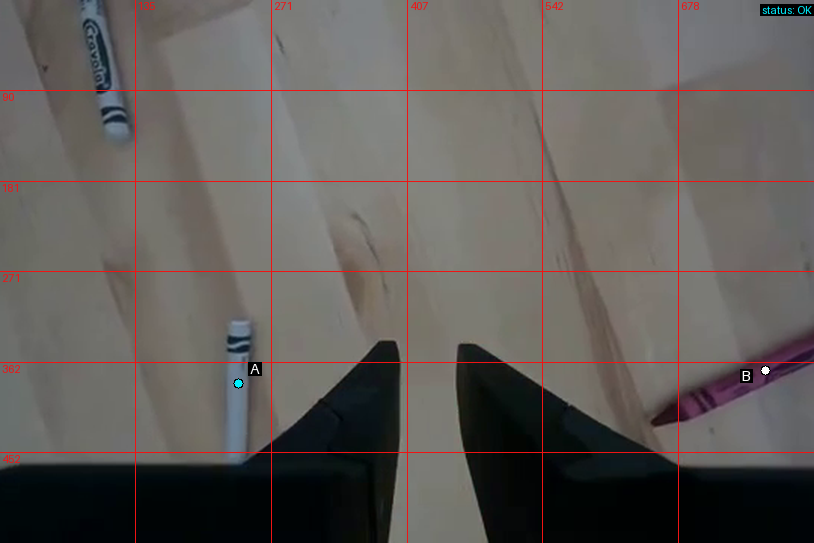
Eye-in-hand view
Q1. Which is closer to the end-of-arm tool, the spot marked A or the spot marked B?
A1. the spot marked A

